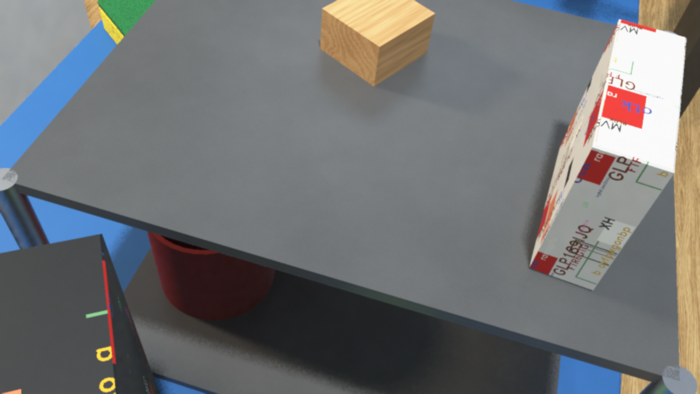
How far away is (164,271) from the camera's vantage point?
428mm

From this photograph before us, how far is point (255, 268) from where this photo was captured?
17.02 inches

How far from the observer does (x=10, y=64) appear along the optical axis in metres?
1.040

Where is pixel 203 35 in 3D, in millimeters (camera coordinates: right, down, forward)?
(-84, -92, 378)

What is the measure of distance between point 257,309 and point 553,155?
0.765 feet

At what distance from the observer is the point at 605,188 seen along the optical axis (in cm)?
24.4

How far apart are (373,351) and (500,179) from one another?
17.9 centimetres

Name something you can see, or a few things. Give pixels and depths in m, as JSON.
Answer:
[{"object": "block", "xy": [376, 35], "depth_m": 0.346}, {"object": "box", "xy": [613, 155], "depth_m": 0.232}]

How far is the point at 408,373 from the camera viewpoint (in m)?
0.443

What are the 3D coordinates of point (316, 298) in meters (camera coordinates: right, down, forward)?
(-0.024, 0.072, 0.474)

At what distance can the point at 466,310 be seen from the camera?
27.7cm

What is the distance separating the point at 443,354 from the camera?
0.454 metres

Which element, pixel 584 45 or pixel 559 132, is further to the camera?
pixel 584 45

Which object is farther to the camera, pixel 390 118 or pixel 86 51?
pixel 86 51

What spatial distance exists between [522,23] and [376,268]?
8.17 inches

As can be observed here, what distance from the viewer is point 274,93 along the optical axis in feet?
1.155

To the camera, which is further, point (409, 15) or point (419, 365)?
point (419, 365)

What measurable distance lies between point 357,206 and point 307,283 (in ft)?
0.610
